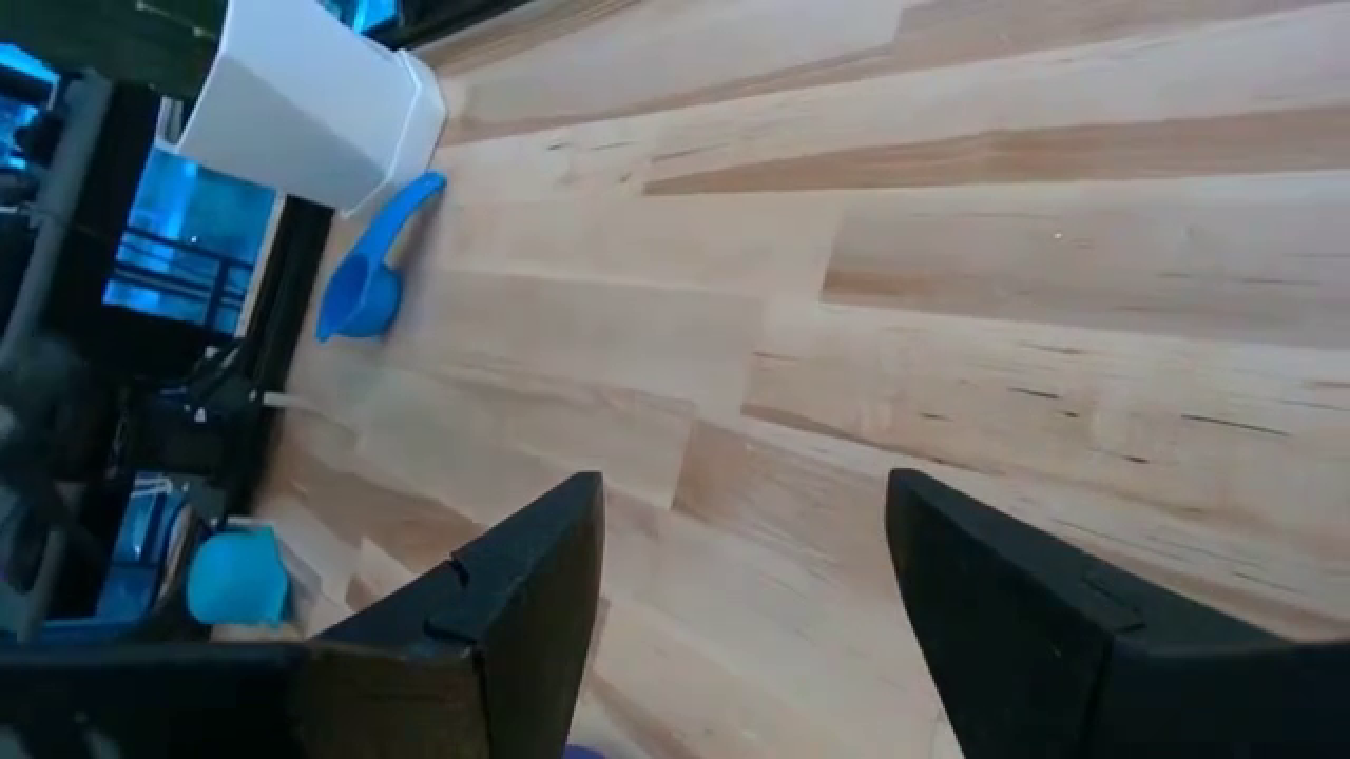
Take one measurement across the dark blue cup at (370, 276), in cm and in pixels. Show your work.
True size ~ 11.3 cm
Endpoints: (348, 335), (405, 183)
Size in pixels = sqrt((405 - 348)**2 + (335 - 183)**2) = 162 px
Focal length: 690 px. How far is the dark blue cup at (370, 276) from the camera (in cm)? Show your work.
Distance from the camera = focal length * true size / size in pixels = 690 * 11.3 / 162 = 48.1 cm
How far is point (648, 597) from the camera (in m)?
0.274
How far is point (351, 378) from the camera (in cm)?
50.7
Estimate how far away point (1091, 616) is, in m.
0.061
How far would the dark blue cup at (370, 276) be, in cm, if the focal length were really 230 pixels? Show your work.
Distance from the camera = focal length * true size / size in pixels = 230 * 11.3 / 162 = 16.0 cm
